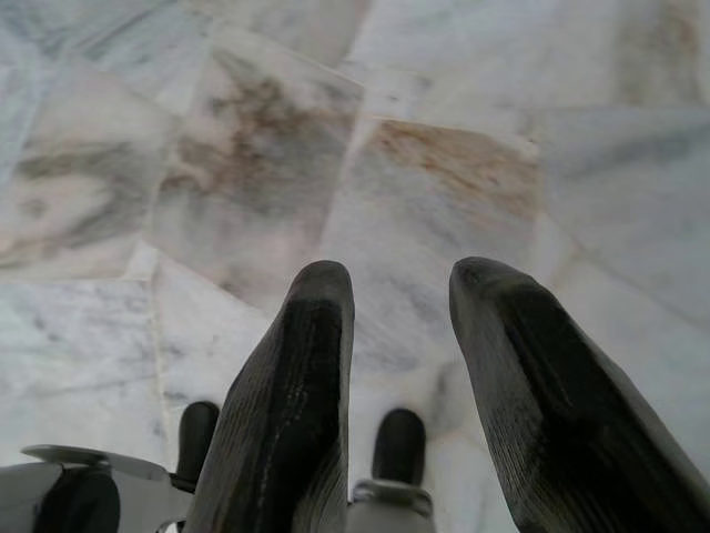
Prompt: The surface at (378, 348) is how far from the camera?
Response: Approximately 68.5 centimetres

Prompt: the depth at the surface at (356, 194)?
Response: Approximately 74.2 centimetres

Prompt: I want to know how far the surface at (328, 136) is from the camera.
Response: Approximately 77.7 centimetres

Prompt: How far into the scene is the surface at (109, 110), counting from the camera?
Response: Approximately 87.2 centimetres

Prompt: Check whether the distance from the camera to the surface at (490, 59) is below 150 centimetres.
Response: Yes

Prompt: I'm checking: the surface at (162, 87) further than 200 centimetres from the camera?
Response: No

